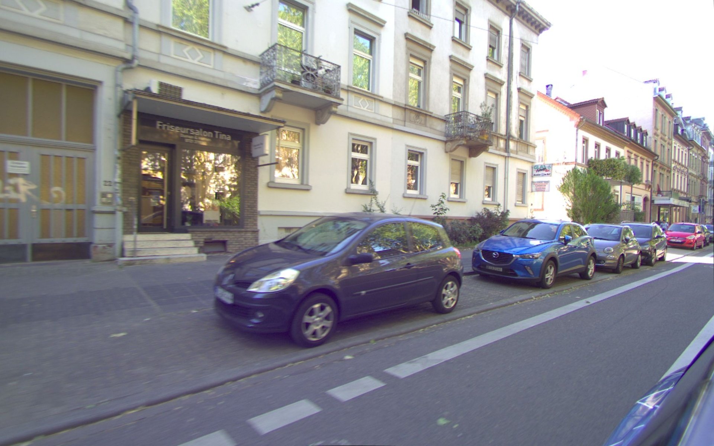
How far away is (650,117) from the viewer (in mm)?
39918

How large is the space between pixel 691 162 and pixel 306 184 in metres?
64.1

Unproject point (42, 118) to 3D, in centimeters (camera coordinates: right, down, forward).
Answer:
(-636, -199, 759)

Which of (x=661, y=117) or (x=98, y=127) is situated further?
(x=661, y=117)

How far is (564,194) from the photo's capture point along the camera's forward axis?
26.2 m

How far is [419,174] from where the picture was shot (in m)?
15.4

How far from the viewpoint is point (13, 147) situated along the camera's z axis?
7.32 m

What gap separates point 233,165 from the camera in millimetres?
10647

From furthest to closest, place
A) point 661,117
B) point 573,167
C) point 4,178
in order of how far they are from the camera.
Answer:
point 661,117 > point 573,167 > point 4,178

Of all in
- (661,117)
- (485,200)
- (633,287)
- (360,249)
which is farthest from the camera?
(661,117)

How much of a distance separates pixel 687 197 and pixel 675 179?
3.45 metres

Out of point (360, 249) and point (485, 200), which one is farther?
point (485, 200)

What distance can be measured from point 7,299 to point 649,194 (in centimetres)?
4996

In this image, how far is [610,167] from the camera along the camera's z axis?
2639cm

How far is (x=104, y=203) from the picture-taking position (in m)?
8.07

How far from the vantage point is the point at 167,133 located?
896cm

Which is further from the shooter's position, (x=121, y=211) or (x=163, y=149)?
(x=163, y=149)

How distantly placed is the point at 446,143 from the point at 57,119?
13.2m

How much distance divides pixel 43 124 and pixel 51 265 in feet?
9.13

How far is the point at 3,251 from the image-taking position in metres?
7.27

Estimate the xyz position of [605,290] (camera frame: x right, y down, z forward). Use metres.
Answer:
(5.65, 1.53, 8.22)

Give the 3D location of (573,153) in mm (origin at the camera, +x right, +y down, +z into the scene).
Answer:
(15458, -4364, 25741)

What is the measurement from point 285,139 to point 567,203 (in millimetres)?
21752
